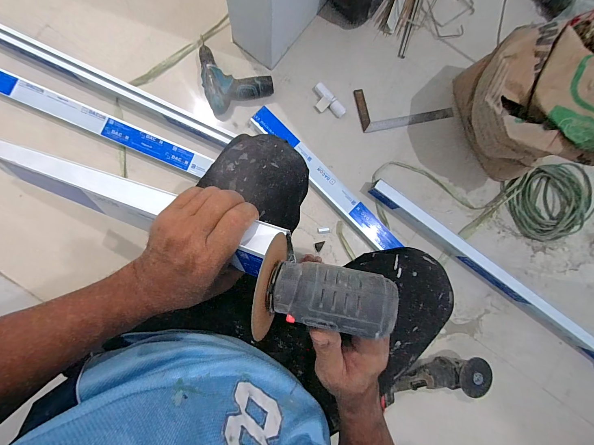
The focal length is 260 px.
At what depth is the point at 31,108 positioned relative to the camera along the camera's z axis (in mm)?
688

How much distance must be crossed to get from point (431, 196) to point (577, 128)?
1.069ft

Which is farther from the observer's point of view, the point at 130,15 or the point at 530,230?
the point at 530,230

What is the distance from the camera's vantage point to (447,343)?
78.7 cm

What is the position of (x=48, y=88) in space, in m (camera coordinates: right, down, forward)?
(-0.644, -0.349, 0.679)

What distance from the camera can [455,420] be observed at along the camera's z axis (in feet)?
3.271

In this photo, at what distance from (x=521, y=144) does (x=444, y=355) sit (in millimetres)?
605

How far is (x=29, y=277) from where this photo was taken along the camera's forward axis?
702 mm

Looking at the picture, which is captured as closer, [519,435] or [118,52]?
[118,52]

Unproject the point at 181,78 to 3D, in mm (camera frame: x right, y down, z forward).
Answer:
(-331, -412, 748)

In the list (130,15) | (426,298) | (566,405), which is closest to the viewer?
(426,298)

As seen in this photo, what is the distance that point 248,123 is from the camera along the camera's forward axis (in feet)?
2.493

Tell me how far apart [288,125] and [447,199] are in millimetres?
531

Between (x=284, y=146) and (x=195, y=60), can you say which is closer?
(x=284, y=146)

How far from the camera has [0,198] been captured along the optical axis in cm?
69.4

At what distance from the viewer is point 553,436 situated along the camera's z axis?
79.1 centimetres

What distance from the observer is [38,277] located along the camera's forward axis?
703mm

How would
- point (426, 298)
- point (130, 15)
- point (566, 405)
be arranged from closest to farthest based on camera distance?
point (426, 298), point (130, 15), point (566, 405)

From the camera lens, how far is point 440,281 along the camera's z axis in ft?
1.162

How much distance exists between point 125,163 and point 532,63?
1.051 metres

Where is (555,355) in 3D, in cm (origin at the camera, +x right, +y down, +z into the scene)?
(79.1, 40.7, 80.0)

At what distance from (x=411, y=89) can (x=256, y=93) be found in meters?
0.482

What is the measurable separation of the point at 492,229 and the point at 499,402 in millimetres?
610
